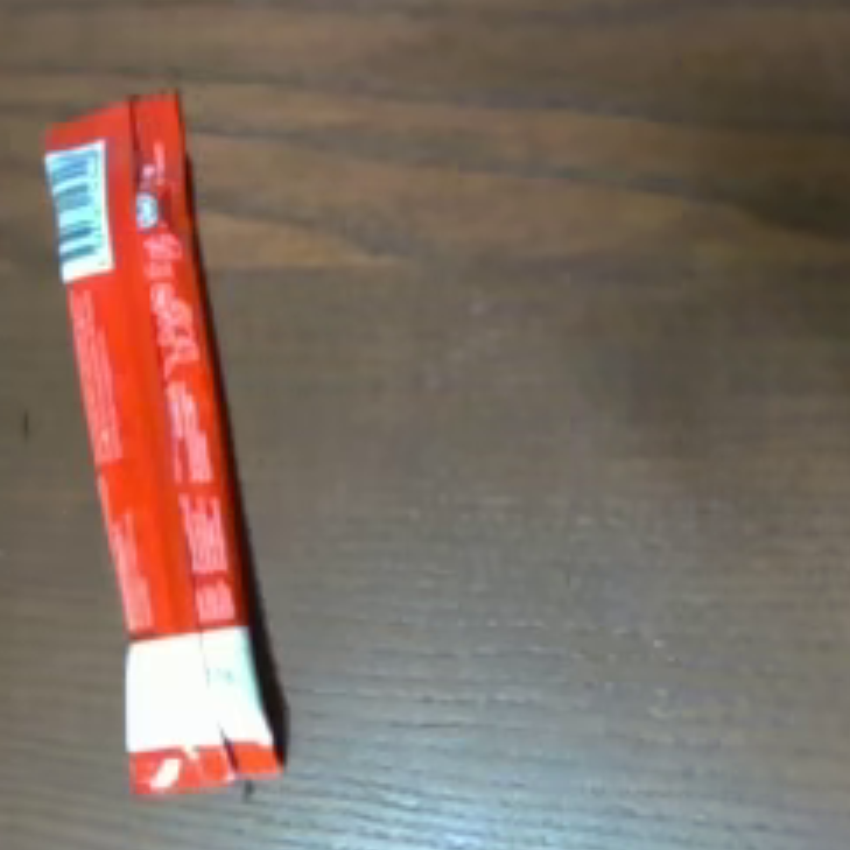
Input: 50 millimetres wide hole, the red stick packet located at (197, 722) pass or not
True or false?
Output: true
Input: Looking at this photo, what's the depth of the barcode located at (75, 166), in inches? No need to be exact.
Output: 10 inches
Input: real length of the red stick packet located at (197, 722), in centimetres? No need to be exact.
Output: 16 centimetres
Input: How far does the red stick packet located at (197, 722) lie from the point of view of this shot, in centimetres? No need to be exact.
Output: 25 centimetres
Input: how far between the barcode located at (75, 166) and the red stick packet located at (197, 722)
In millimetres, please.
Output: 131 millimetres
